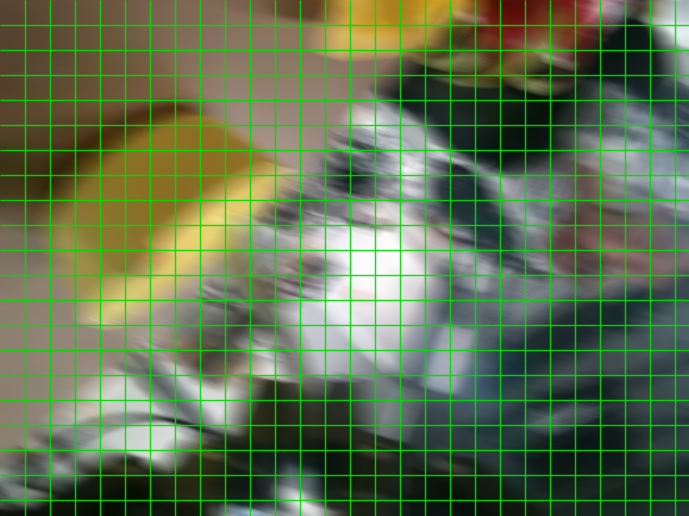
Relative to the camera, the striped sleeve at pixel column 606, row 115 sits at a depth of 92.8 cm.
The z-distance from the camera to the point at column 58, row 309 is 29.9 cm.
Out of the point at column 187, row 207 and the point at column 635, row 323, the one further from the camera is the point at column 635, row 323.
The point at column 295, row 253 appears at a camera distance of 268.6 cm.
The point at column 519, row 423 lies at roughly 459.5 cm from the camera.
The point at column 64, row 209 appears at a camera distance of 17.7 cm.
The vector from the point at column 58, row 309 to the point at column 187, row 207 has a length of 19.6 cm.
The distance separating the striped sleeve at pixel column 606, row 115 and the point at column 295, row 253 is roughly 195.8 cm.
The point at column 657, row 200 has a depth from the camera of 103.6 cm.
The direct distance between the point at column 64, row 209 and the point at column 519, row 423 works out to 508.5 cm.
